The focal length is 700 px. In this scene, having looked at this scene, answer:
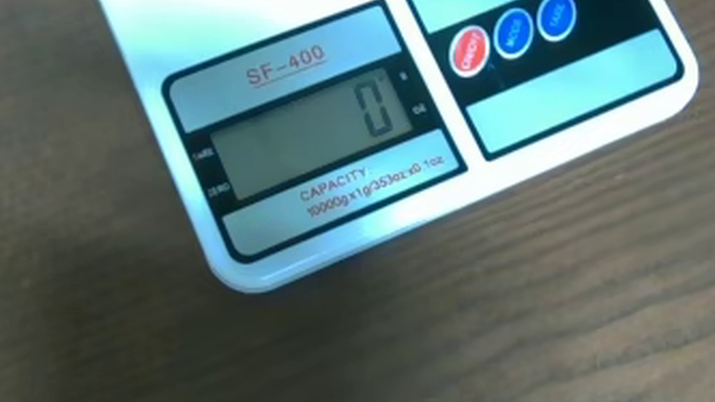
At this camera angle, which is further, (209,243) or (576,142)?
(576,142)

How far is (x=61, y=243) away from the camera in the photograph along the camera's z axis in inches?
7.55

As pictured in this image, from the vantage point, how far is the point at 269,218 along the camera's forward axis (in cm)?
18.2

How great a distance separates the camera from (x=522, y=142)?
19.7cm

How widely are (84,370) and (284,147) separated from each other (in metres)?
0.080

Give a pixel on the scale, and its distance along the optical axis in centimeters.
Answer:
[366, 84], 19.5 centimeters

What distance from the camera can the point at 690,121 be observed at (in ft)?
0.720

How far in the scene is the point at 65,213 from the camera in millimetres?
195

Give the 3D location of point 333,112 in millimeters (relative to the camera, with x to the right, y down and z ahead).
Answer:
(-7, -24, 192)

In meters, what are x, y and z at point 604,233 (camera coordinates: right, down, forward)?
(0.071, 0.010, 0.205)

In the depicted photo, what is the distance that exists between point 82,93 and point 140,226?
0.154ft

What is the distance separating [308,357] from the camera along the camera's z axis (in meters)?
0.186

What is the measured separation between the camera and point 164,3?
195 millimetres

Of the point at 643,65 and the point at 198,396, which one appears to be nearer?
the point at 198,396

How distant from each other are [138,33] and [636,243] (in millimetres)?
153

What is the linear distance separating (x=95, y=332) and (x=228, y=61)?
8.2cm

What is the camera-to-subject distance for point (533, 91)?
0.659ft

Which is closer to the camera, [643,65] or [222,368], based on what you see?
[222,368]
